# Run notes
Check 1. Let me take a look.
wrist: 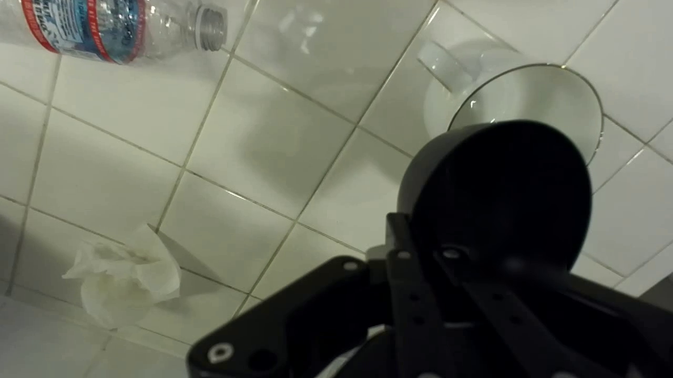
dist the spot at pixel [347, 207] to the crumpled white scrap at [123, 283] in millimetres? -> roughly 232 mm
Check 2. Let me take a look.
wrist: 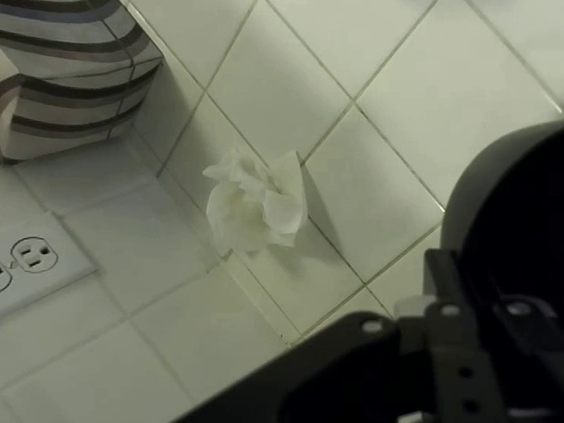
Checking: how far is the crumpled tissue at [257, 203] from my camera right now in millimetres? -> roughly 498 mm
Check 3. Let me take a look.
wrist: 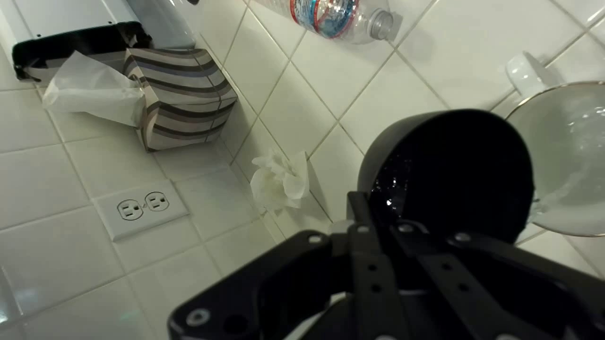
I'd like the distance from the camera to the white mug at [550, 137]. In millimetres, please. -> roughly 216 mm
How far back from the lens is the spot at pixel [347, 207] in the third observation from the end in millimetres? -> roughly 362 mm
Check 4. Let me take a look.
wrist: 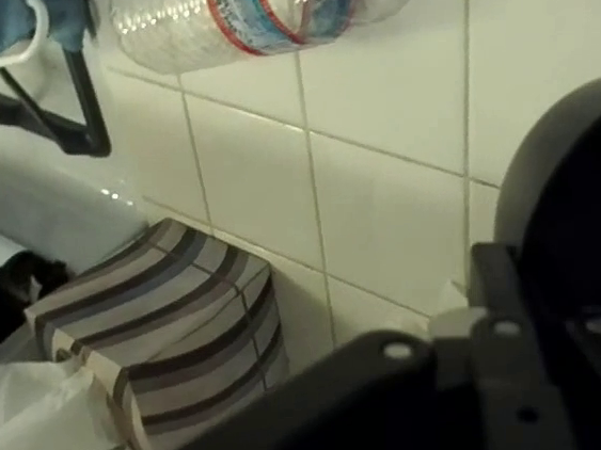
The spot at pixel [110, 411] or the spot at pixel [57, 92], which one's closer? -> the spot at pixel [110, 411]
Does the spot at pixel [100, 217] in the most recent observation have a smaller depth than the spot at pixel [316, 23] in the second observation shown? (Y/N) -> N
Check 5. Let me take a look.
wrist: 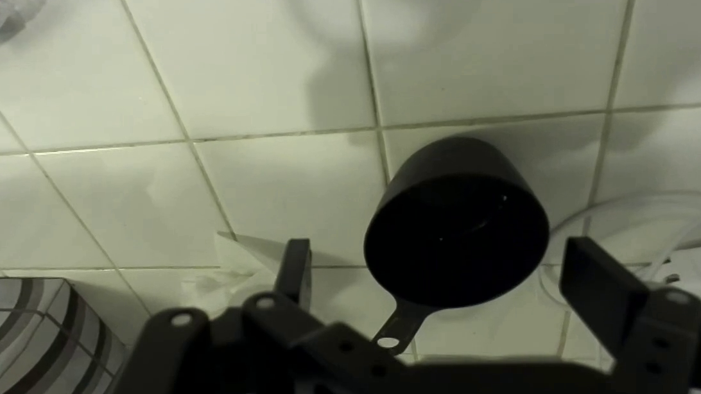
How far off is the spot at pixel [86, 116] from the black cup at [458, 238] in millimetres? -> roughly 229 mm
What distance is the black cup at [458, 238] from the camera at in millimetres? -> roughly 283 mm
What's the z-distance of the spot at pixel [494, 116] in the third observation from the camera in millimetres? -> roughly 160 mm
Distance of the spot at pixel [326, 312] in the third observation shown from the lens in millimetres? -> roughly 92 mm
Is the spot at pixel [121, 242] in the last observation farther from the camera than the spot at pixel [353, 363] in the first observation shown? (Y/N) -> Y
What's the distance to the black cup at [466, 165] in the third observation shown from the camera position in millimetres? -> roughly 196 mm
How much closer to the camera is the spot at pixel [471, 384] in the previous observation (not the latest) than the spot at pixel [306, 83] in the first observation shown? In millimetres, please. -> 197 mm
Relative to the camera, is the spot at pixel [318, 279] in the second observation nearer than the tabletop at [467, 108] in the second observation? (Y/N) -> N
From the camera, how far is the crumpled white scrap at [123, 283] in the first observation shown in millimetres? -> roughly 378 mm
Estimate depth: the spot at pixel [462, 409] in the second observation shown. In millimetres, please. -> roughly 85 mm
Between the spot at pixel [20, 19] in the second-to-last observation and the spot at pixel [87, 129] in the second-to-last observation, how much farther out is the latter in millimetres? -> roughly 128 mm
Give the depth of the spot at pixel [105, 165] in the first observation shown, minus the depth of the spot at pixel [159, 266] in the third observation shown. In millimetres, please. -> -135 mm
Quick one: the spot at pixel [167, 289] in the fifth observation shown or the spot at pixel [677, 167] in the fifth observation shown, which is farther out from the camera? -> the spot at pixel [167, 289] in the fifth observation shown
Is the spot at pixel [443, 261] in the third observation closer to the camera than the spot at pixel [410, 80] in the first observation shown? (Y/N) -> Y
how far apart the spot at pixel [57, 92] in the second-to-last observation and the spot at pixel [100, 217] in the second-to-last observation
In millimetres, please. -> roughly 118 mm
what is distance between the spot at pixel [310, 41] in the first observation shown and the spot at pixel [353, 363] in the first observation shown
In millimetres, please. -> roughly 257 mm
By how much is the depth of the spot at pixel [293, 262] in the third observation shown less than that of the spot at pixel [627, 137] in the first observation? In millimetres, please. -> 227 mm
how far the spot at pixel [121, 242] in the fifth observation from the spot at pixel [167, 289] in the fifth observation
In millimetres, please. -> roughly 56 mm
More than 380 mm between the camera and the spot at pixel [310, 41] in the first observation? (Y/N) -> N
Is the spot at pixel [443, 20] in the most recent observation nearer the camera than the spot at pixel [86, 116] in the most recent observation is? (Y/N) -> Y
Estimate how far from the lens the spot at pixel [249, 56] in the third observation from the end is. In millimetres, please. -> roughly 523 mm
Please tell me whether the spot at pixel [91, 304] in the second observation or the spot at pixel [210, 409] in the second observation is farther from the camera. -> the spot at pixel [91, 304] in the second observation
